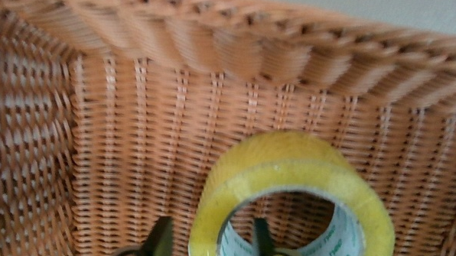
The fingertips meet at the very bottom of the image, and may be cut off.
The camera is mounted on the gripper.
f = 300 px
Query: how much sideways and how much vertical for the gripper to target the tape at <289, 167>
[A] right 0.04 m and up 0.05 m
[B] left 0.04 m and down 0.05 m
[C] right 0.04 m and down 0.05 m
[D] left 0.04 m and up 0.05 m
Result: [A] right 0.04 m and up 0.05 m
